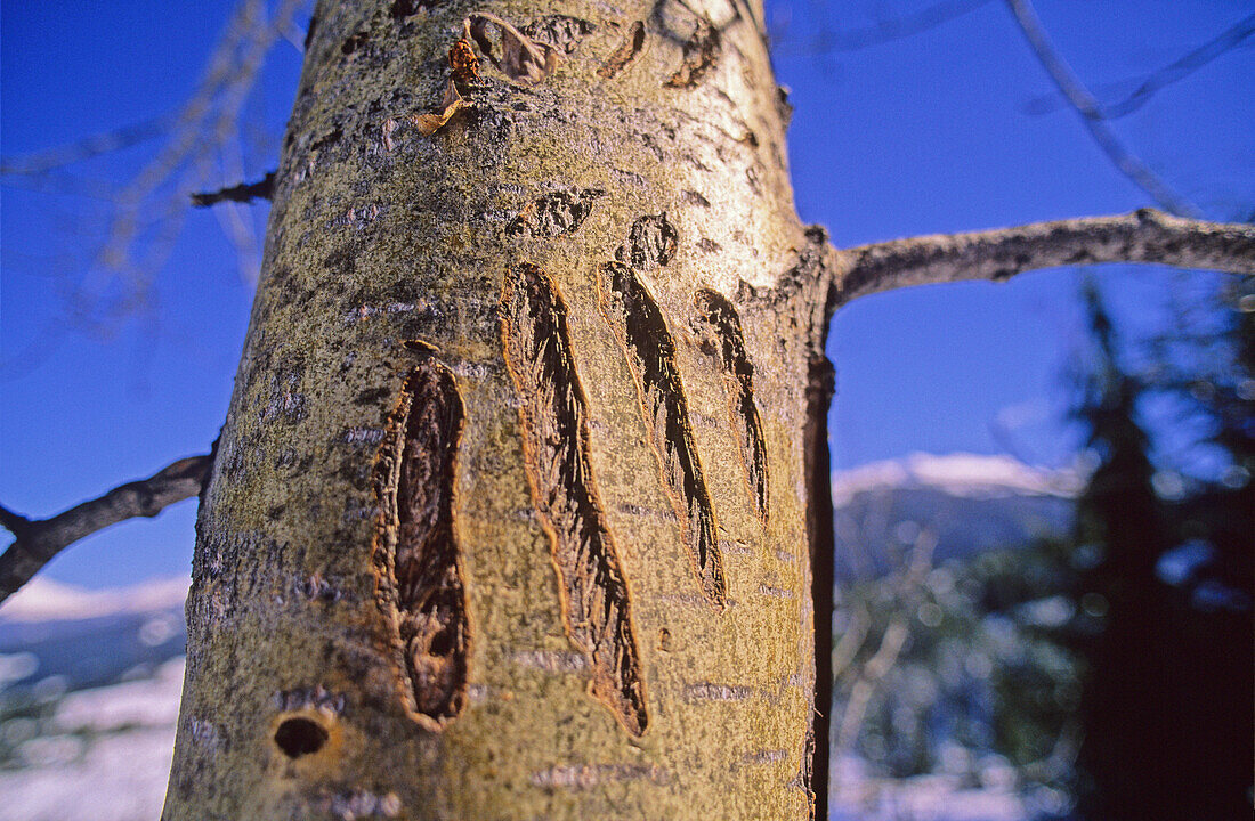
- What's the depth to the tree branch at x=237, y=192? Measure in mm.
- Roughly 358 mm from the viewpoint.
